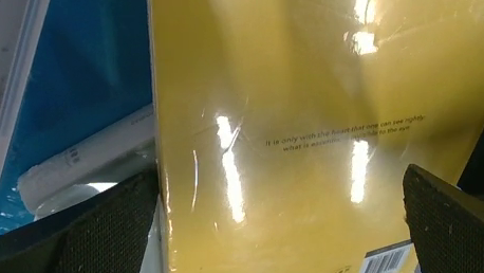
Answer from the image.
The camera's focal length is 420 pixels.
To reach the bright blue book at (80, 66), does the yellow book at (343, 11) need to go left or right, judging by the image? Left
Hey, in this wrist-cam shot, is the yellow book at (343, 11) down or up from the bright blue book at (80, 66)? Up
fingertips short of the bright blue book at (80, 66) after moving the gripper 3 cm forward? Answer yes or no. No
